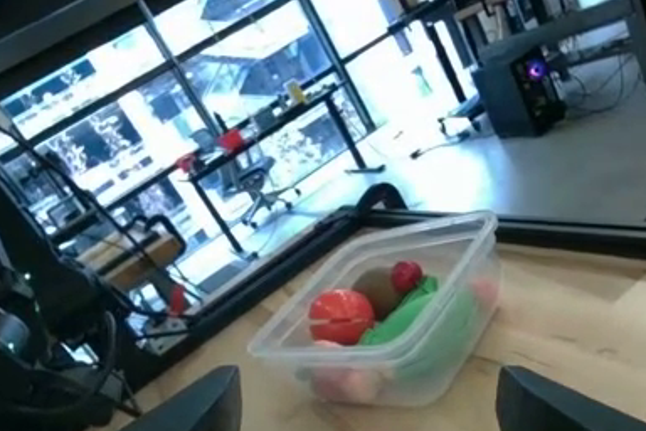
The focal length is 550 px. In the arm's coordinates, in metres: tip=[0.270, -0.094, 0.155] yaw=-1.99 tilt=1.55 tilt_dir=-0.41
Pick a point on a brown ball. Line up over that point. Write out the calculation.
Brown ball: pixel (374, 283)
Where the gripper would land: below the image
Offset right in the image ≈ -0.033 m
Offset up in the image ≈ 0.362 m
Image right, in the arm's axes = (cos(yaw), sin(yaw)) = (cos(-1.99), sin(-1.99)) = (-0.407, -0.913)
Image up, in the arm's axes = (-sin(yaw), cos(yaw)) = (0.913, -0.407)
Move = offset right * image right + offset up * image up = -0.033 * (-0.407, -0.913) + 0.362 * (0.913, -0.407) = (0.344, -0.117) m
Goal = tip + move = (0.270, -0.094) + (0.344, -0.117) = (0.614, -0.211) m
Distance to move = sqrt(0.344^2 + (-0.117)^2) = 0.363 m
Already lined up (within 0.02 m)? 0.363 >= 0.02, so no
